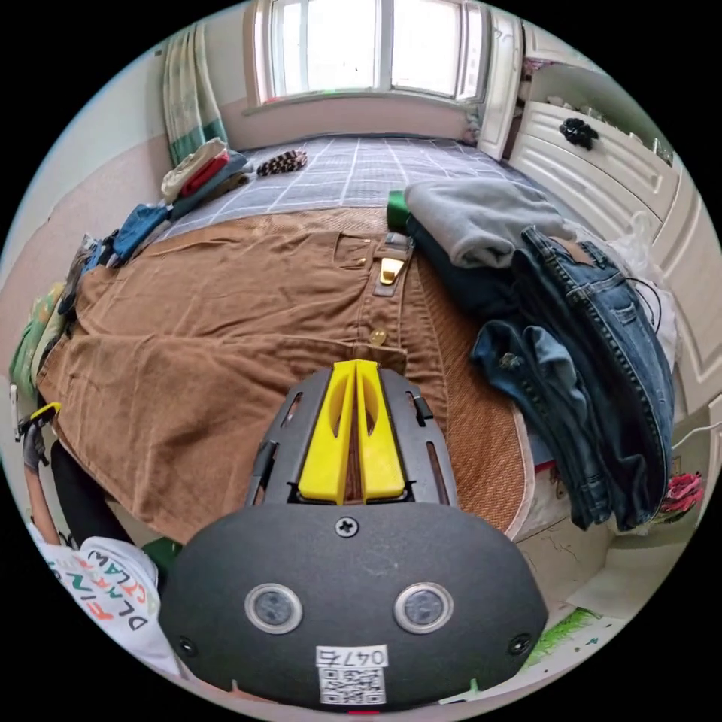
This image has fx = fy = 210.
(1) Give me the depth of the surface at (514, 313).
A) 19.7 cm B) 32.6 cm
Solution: B
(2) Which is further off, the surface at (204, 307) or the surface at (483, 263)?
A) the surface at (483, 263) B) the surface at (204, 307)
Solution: B
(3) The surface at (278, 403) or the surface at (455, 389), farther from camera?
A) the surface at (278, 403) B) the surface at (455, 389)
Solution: B
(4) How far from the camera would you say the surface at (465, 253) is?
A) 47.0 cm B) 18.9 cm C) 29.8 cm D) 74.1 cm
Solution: C
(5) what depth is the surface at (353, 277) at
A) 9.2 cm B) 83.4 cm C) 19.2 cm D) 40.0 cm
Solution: D
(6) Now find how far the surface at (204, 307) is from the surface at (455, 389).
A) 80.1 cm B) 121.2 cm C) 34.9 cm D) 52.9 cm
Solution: D
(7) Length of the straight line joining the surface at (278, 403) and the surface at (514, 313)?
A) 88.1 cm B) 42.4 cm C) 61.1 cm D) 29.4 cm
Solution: B
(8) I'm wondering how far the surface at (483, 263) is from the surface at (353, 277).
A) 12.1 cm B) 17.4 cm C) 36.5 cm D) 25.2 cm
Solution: D
